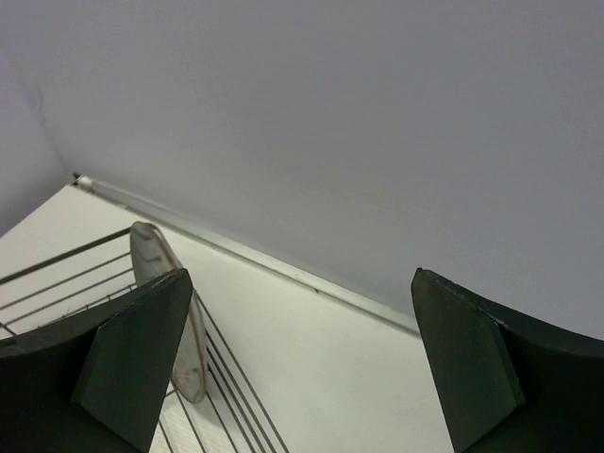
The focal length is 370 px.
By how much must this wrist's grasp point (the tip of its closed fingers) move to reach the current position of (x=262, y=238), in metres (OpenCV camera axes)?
(-0.057, 0.000, 0.443)

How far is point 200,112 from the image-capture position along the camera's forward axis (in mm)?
456

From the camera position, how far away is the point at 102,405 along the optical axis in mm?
86

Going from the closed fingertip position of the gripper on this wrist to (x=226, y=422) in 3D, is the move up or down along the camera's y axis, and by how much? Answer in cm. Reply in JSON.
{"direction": "down", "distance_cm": 21.5}

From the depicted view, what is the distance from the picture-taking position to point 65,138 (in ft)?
2.153

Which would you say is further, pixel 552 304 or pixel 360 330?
pixel 360 330

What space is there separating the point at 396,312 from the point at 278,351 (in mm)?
184

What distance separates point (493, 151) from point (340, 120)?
14.3 centimetres

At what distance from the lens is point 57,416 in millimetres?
71

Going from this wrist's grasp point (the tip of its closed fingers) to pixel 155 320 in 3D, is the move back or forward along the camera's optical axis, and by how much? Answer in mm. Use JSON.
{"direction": "back", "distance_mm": 32}

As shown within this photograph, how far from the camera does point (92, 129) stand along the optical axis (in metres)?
0.598

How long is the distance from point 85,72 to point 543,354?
0.599m

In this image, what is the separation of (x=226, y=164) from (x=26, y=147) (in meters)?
0.374

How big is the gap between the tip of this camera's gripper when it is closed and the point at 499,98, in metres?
0.241

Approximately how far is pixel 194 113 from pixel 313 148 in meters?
0.164

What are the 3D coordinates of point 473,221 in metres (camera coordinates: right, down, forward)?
(0.179, -0.004, 0.379)

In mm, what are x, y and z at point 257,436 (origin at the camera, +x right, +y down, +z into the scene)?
(-49, 249, 435)

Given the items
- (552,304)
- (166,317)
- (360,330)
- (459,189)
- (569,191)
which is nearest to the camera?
(166,317)

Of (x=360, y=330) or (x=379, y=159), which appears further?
(x=360, y=330)

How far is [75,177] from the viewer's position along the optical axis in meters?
0.718

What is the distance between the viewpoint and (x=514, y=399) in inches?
2.97

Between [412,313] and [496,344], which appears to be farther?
[412,313]

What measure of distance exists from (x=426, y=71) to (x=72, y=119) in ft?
1.864

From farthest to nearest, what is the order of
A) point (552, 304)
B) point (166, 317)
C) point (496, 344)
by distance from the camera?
point (552, 304), point (166, 317), point (496, 344)

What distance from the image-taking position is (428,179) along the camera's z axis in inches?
14.55

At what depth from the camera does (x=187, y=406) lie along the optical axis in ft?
1.473

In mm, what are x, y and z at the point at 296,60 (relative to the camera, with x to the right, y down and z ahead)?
(-2, -153, 346)
